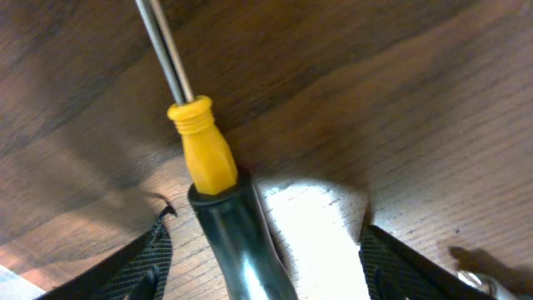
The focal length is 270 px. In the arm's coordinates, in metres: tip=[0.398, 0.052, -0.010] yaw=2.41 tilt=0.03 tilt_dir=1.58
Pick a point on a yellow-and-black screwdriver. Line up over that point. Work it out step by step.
Yellow-and-black screwdriver: at (222, 197)
Spot straight below the gripper: (263, 248)
Error right in the image ≈ -0.010 m
Error up in the image ≈ 0.031 m
Image right, in the arm's axes = (cos(yaw), sin(yaw)) = (cos(2.41), sin(2.41)) = (-0.744, 0.668)
Image up, in the arm's axes = (-sin(yaw), cos(yaw)) = (-0.668, -0.744)
Move = error right × image right + error up × image up = -0.010 × (-0.744, 0.668) + 0.031 × (-0.668, -0.744) = (-0.013, -0.030) m
New position = tip + move = (0.398, 0.052) + (-0.013, -0.030) = (0.385, 0.022) m
Length of the move = √((-0.013)² + (-0.030)²) = 0.033 m
Lined up before the move (within 0.02 m)? 0.033 ≥ 0.02, so no
